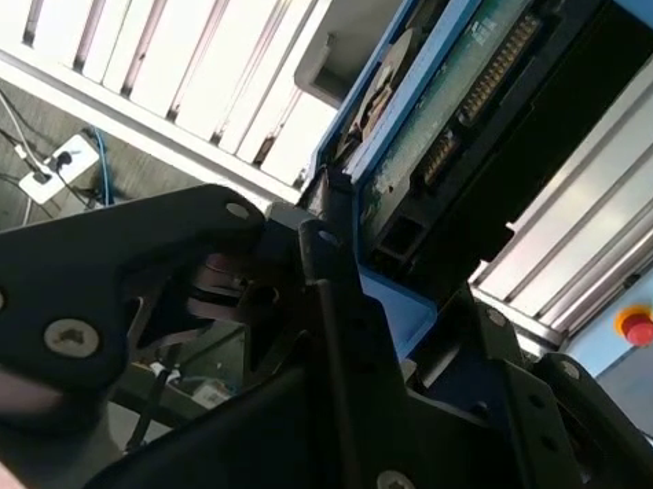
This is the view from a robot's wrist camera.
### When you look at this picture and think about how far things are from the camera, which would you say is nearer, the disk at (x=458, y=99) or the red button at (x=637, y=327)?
The disk.

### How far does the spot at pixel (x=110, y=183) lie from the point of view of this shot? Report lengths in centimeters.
About 143.0 centimeters.

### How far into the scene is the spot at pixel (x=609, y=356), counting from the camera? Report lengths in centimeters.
About 52.4 centimeters.

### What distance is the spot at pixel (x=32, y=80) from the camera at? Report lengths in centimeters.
About 45.0 centimeters.

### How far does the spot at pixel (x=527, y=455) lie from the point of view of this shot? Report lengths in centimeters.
About 7.9 centimeters.

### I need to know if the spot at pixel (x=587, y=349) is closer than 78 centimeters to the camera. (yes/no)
Yes.

